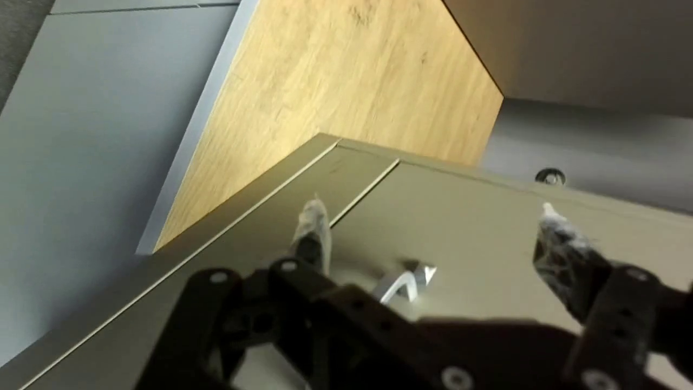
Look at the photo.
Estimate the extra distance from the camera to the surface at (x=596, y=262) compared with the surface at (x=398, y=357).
52 mm
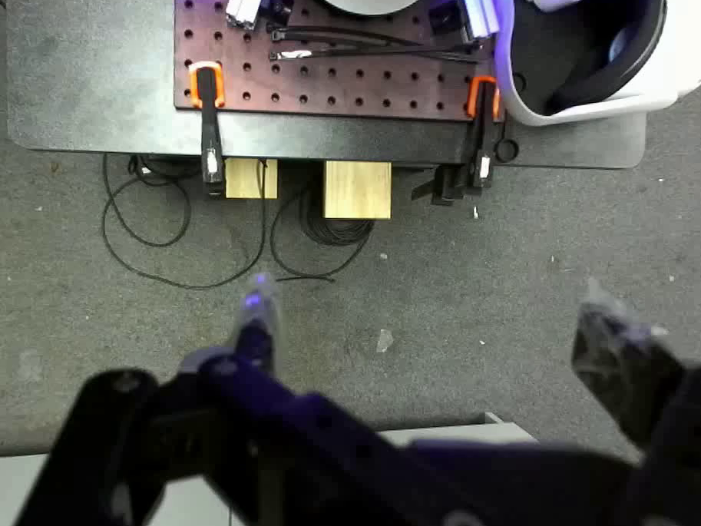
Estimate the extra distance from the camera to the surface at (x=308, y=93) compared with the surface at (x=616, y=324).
309 mm
